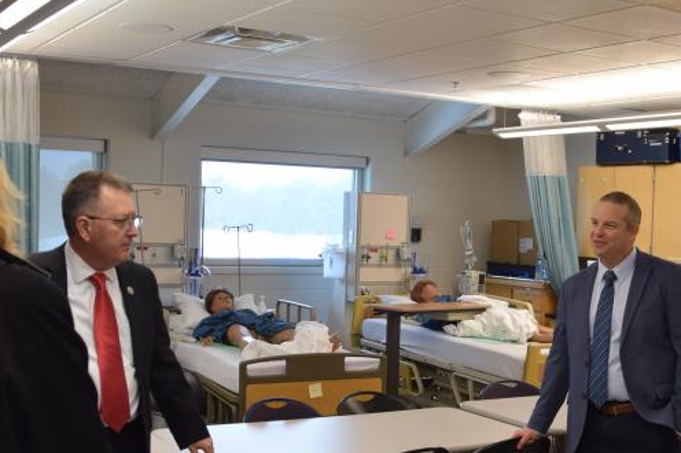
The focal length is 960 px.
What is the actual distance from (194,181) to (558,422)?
725 centimetres

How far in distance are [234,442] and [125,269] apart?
109cm

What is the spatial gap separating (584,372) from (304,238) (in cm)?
838

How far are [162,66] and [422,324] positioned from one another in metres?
3.54

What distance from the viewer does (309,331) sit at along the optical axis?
8.18 meters

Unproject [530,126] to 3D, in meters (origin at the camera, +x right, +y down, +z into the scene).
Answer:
(1.78, -0.93, 9.00)

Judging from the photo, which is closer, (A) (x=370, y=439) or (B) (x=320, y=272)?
(A) (x=370, y=439)

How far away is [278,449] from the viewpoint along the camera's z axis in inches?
159

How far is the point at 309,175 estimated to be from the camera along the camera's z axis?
12.2 m

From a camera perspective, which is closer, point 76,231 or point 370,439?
point 76,231

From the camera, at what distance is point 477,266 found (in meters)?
12.7

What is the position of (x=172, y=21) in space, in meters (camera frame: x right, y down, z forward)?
(-1.06, -1.30, 6.36)

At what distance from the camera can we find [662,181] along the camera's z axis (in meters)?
9.84

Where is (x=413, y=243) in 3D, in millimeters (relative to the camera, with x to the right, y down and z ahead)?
(942, 221, 12290)

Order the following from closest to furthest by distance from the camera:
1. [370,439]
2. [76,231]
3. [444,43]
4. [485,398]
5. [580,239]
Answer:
1. [76,231]
2. [370,439]
3. [485,398]
4. [444,43]
5. [580,239]

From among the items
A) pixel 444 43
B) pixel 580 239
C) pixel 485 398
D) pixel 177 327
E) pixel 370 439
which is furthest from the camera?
pixel 580 239

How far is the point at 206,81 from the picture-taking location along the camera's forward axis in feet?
31.5

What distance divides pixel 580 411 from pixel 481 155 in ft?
31.0

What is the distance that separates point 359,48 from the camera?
7024mm

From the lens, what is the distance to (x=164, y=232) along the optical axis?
9.74 metres

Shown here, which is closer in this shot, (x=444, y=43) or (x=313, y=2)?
(x=313, y=2)

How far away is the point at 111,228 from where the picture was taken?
331 centimetres

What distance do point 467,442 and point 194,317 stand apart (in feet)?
17.7
